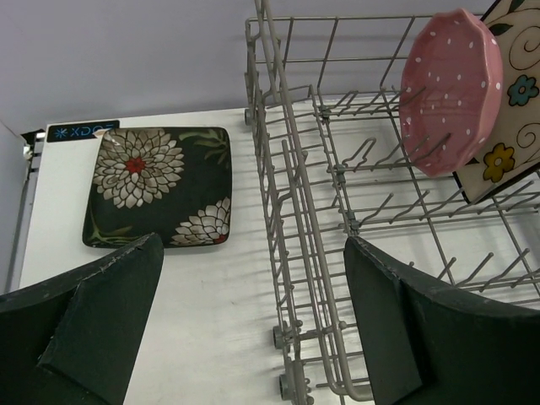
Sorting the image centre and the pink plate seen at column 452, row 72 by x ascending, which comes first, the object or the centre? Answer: the centre
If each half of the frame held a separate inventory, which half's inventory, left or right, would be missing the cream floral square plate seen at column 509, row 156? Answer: left
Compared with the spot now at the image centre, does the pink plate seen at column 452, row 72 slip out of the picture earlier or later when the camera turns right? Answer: later
